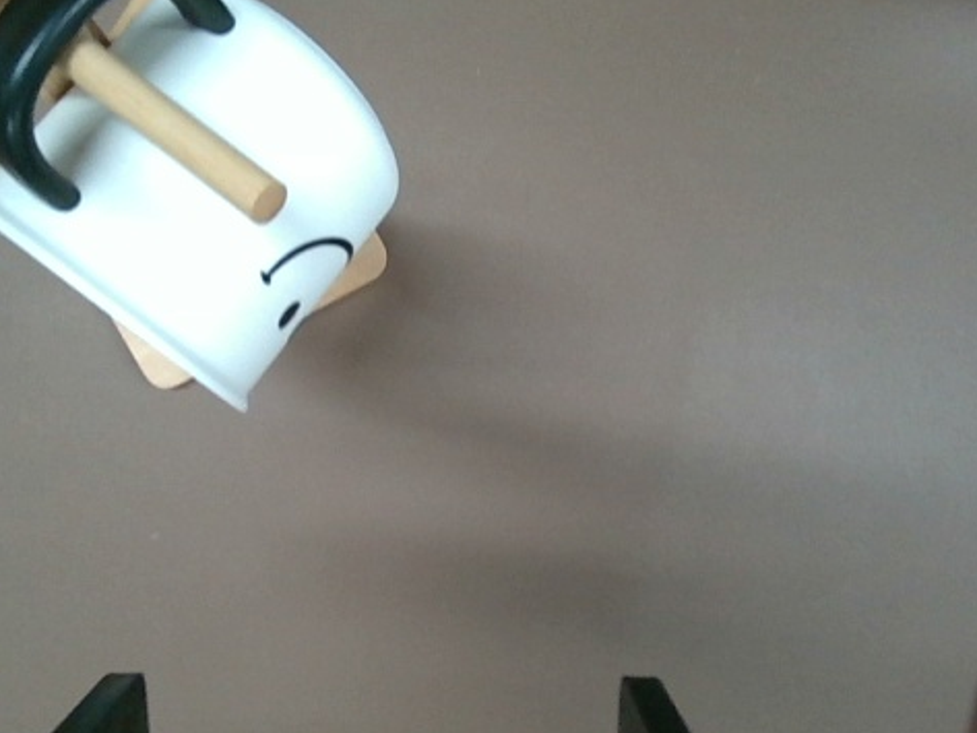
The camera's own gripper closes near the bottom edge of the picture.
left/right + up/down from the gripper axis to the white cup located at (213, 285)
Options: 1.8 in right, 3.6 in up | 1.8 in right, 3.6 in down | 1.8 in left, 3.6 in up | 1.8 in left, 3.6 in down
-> 1.8 in left, 3.6 in up
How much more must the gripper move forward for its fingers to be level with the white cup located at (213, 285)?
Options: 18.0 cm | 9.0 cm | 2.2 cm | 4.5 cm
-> 4.5 cm
